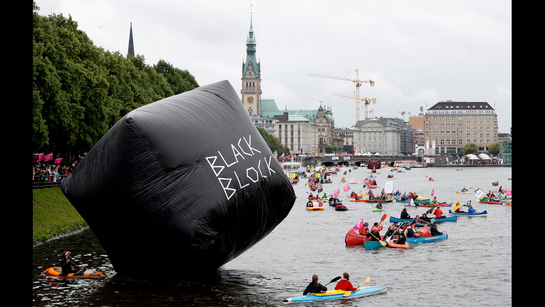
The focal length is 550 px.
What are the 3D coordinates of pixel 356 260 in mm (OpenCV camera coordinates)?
(5581, 7119, 37000)

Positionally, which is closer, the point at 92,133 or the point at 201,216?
the point at 201,216

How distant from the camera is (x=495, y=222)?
190ft

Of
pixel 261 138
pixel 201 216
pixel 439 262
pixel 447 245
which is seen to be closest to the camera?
pixel 201 216

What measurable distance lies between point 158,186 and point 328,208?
177 ft

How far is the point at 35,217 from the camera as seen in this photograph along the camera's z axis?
4134 cm

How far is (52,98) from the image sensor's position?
49.5 m

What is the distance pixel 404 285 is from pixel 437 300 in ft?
10.5

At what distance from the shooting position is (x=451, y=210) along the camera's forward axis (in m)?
64.7

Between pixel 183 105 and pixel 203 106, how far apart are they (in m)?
1.03

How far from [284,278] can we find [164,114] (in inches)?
500

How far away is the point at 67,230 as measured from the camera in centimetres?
4316

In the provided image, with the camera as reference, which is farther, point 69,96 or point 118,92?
point 118,92

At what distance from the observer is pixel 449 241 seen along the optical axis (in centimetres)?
4528

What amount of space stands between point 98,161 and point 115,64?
49274 mm

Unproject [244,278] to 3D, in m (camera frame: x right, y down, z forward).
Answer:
(-1.51, 6.85, 30.36)

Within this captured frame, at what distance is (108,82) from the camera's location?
63438 millimetres

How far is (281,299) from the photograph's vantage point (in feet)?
85.9

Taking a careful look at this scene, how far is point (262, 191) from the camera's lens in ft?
82.7

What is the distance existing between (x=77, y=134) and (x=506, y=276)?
142ft

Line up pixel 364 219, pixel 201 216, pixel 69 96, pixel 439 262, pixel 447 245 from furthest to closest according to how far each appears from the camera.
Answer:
1. pixel 364 219
2. pixel 69 96
3. pixel 447 245
4. pixel 439 262
5. pixel 201 216

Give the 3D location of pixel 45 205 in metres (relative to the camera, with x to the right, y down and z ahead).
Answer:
(-18.16, 4.14, 44.47)
